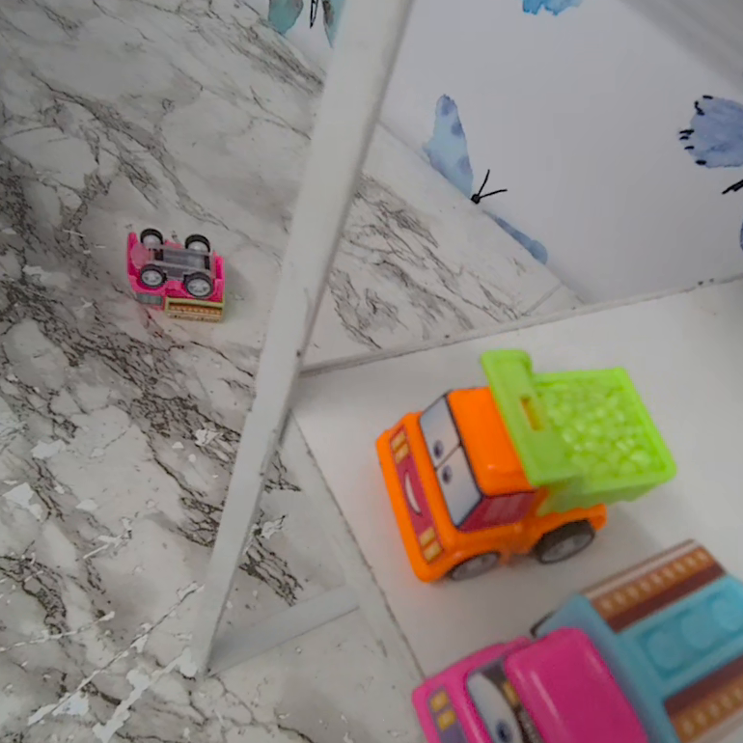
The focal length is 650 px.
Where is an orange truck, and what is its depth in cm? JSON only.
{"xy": [510, 462], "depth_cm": 10.4}
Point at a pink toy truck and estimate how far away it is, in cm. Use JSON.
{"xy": [177, 273], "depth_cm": 32.5}
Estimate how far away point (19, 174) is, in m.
0.360
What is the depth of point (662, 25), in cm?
37.6
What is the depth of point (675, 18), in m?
0.371
